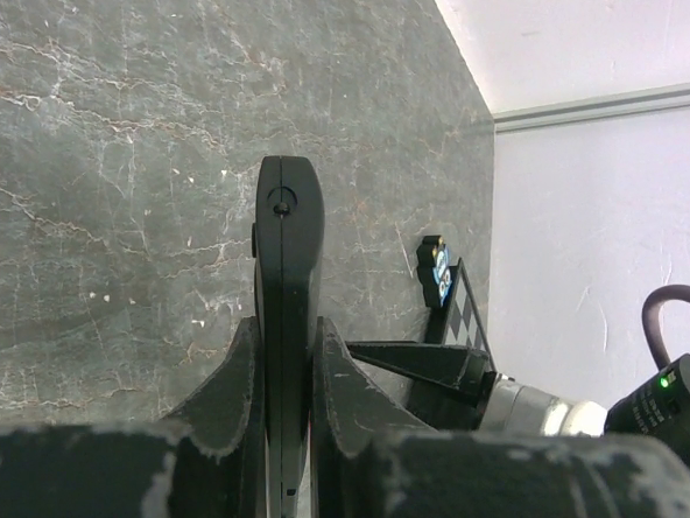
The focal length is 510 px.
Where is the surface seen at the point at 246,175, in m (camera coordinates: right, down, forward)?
(-0.059, -0.049, 0.295)

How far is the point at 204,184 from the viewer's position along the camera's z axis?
0.264 meters

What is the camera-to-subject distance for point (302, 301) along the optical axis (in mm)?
101

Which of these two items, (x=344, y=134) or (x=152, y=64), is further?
(x=344, y=134)

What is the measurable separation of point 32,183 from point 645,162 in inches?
34.13

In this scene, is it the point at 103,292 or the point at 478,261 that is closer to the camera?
the point at 103,292

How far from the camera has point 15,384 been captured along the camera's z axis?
0.571 ft

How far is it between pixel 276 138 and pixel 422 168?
0.271 metres

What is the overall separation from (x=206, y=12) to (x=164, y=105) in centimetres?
6.6

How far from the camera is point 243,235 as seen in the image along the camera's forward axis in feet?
0.956

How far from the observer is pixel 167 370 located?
23.9cm

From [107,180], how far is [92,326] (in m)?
0.063

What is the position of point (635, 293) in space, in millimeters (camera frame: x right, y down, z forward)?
(427, 51, 781)

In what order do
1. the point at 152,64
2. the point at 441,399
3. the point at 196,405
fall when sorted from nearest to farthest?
1. the point at 196,405
2. the point at 152,64
3. the point at 441,399

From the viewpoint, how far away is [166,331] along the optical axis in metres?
0.238

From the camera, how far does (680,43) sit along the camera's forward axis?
706mm

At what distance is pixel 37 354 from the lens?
182 millimetres

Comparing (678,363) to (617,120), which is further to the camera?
(617,120)

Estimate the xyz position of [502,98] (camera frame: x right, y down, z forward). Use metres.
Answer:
(0.259, -0.265, 0.863)

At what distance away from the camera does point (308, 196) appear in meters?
0.104

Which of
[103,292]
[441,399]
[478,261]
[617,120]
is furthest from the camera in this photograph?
[617,120]

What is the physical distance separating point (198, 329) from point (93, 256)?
0.072 meters

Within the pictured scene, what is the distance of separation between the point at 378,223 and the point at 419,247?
0.333ft
